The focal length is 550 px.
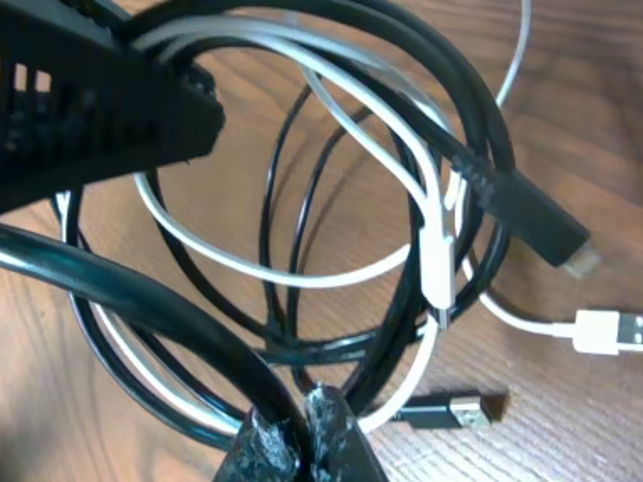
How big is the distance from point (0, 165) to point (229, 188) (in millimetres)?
248

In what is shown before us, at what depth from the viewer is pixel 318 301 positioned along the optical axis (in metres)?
0.279

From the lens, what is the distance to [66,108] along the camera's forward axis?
11.0cm

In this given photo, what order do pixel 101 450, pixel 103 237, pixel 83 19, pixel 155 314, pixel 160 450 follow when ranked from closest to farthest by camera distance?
pixel 155 314
pixel 83 19
pixel 160 450
pixel 101 450
pixel 103 237

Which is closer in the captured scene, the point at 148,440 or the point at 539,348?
the point at 539,348

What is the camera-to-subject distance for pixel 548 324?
0.203 meters

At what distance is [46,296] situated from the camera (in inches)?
19.28

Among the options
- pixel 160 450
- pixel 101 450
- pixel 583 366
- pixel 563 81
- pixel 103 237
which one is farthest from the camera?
pixel 103 237

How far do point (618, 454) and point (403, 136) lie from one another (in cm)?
13.5

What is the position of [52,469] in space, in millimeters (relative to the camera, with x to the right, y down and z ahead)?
(-203, 172, 394)

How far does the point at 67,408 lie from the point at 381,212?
29.9 cm

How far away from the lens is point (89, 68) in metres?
0.103

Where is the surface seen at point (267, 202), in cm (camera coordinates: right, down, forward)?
(-3.2, -2.3, 32.3)

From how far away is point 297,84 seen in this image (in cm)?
34.3

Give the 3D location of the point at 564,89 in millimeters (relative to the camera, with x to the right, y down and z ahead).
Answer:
(99, -62, 229)

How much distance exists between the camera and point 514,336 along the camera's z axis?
0.211m

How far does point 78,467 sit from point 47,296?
0.583 feet

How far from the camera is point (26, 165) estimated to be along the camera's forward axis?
11.2cm

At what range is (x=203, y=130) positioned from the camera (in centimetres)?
12.7

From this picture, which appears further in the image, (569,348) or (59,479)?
(59,479)

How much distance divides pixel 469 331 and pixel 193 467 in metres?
0.177

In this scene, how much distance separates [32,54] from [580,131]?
19.7cm

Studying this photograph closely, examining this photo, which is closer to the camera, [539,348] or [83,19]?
[83,19]
